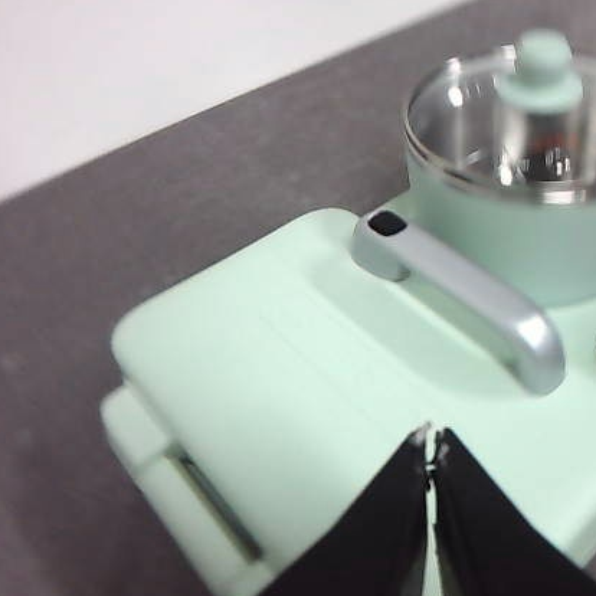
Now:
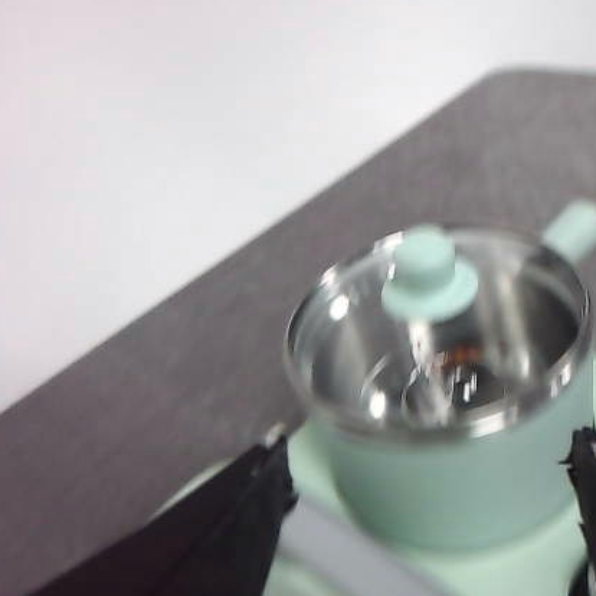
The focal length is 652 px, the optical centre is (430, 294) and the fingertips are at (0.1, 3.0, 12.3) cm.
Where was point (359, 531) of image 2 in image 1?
[457, 252]
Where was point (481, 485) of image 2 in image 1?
[548, 249]
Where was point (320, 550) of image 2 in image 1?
[425, 258]
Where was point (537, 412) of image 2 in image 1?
out of view
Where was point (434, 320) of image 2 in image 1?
[537, 111]
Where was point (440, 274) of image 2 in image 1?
[555, 72]
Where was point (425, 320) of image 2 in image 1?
[530, 109]
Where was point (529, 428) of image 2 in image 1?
[594, 211]
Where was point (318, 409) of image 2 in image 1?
[431, 160]
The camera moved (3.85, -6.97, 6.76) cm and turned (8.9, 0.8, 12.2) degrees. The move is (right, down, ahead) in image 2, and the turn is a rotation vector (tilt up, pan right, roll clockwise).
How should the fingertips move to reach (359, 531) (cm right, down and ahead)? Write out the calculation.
Same point in image 1: (457, 252)
Lens distortion: small
Corrected for the turn = (457, 252) rotated by (-8.9, -0.8, -12.2) degrees = (449, 349)
Disparity in y = 349 - 531 = -182 px
Pixels from centre = 349 - 294 = 55 px
Depth = (focal length * move down - pixels from centre * move ahead) / disparity = (652 * (-6.97) - 55 * 6.76) / (-182) = (-4544.44 - 371.8) / (-182) = -4916.24 / (-182) = 27.0 cm
Right of the camera = (x - centre x) * depth / focal length = (359 - 430) * 27.0 / 652 = -2.9 cm
Down from the camera = (y - centre y) * depth / focal length = (531 - 294) * 27.0 / 652 = 9.8 cm
Offset = (right, down, depth) - fingertips = (-2.9, 9.8, 27.0) - (0.1, 3.0, 12.3) = (-3.0, 6.8, 14.7) cm
Between the fingers? no
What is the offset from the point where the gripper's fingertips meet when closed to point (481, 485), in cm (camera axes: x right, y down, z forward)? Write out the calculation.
Same point in image 1: (548, 249)
Lens distortion: small
Corrected for the turn = (548, 249) rotated by (-8.9, -0.8, -12.2) degrees = (537, 327)
Disparity in y = 327 - 485 = -158 px
Pixels from centre = 327 - 294 = 33 px
Depth = (focal length * move down - pixels from centre * move ahead) / disparity = (652 * (-6.97) - 33 * 6.76) / (-158) = (-4544.44 - 223.08) / (-158) = -4767.52 / (-158) = 30.2 cm
Right of the camera = (x - centre x) * depth / focal length = (481 - 430) * 30.2 / 652 = 2.4 cm
Down from the camera = (y - centre y) * depth / focal length = (485 - 294) * 30.2 / 652 = 8.8 cm
Offset = (right, down, depth) - fingertips = (2.4, 8.8, 30.2) - (0.1, 3.0, 12.3) = (2.3, 5.8, 17.9) cm
Between the fingers? no
